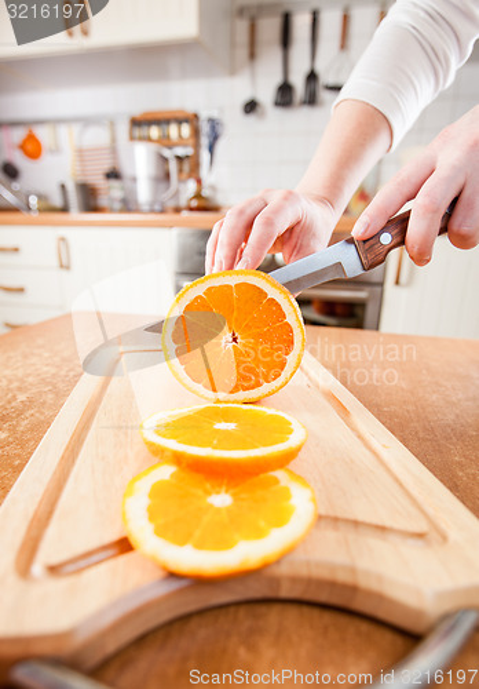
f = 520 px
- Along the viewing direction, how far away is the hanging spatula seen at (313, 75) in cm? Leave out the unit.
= 157.6
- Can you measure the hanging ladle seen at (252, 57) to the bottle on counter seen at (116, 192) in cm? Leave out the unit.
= 60.8
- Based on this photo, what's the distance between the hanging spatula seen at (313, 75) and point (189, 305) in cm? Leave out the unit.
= 124.7
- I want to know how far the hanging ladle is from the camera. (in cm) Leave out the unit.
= 162.4
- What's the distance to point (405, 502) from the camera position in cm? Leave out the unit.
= 48.6
